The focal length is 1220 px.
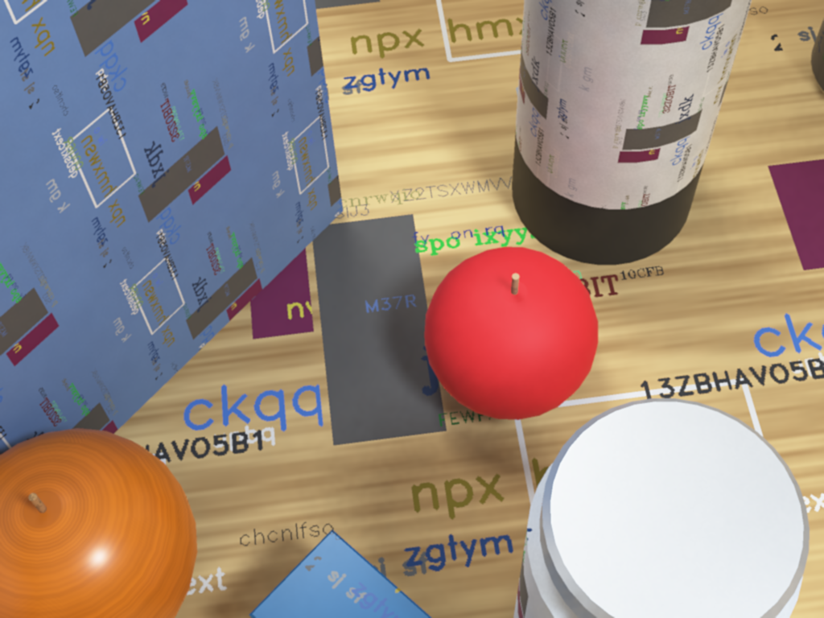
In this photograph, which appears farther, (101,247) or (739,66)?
(739,66)

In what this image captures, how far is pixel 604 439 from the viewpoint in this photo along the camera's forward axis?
1.032 feet

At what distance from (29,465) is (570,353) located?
7.23 inches

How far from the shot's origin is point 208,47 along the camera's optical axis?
1.236 ft

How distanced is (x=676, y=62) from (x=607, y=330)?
126mm

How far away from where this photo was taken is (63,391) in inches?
16.56

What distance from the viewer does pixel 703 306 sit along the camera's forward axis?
487mm

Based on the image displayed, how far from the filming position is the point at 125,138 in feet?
1.21

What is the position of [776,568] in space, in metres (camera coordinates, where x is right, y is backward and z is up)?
(0.089, -0.296, -0.063)

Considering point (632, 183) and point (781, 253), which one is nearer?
point (632, 183)

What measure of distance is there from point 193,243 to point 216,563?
0.12 metres

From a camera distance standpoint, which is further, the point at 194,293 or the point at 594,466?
the point at 194,293

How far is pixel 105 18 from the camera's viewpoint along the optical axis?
0.33 meters

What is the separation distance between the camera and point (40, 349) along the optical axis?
1.299 ft

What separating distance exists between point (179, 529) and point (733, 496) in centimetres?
18.0

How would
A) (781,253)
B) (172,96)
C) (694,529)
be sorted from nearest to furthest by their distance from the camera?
(694,529), (172,96), (781,253)

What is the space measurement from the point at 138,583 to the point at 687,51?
9.51 inches

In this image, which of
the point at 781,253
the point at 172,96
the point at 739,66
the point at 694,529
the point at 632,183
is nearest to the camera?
the point at 694,529

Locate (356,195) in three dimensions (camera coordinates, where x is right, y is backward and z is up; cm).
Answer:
(-2.4, -52.0, 4.9)

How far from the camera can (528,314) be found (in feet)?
1.38

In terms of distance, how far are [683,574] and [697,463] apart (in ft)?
0.10

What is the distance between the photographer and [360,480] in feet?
1.49

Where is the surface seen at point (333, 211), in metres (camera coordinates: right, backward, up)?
(-0.033, -0.508, 0.041)
